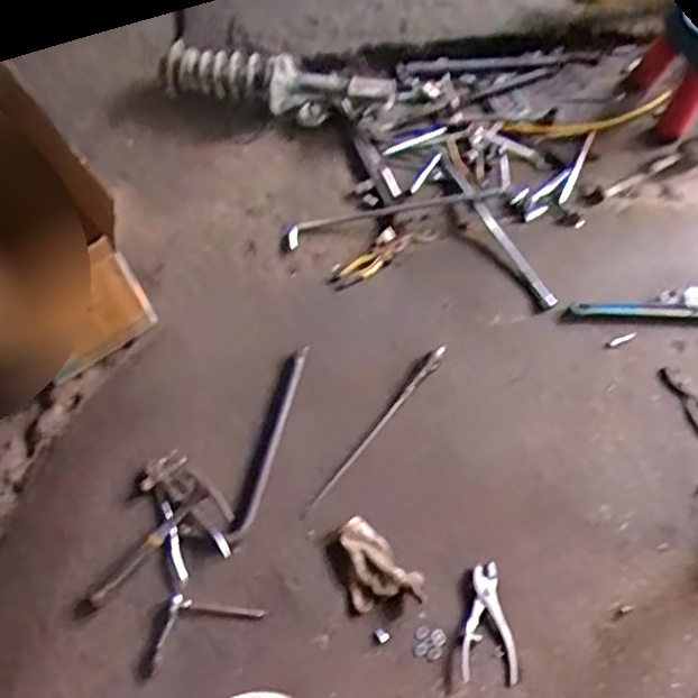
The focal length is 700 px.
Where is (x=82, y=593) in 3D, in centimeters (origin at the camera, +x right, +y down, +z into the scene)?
(-49.4, 45.3, 130.6)

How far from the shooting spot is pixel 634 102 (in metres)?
1.715

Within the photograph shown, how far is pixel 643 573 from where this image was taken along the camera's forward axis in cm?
131.9

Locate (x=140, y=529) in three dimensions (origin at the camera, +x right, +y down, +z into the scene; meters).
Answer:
(-0.396, 0.343, 1.340)

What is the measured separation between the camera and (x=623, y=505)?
1.361 meters

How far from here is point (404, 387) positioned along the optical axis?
1447 mm

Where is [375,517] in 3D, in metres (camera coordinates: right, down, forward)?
(0.051, 0.327, 1.364)

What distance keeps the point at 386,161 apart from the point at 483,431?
26.86 inches

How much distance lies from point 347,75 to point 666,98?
76.6 centimetres

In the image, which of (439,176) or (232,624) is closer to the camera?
(232,624)

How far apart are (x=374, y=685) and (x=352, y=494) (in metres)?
0.339

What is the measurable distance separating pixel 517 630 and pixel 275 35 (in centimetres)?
131.5

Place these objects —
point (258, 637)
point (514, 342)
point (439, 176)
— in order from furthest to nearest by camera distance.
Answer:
point (439, 176) → point (514, 342) → point (258, 637)

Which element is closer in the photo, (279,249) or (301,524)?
(301,524)

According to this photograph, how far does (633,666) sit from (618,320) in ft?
2.223

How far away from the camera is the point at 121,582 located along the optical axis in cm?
131.8

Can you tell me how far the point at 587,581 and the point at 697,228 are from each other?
870mm

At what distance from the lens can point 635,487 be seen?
4.506 ft

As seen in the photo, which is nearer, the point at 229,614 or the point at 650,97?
the point at 229,614

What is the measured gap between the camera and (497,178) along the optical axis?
165.6 centimetres

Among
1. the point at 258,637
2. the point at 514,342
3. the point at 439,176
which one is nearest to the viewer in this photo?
the point at 258,637

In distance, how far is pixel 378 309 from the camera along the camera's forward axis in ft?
5.044

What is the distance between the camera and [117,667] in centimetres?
126.9
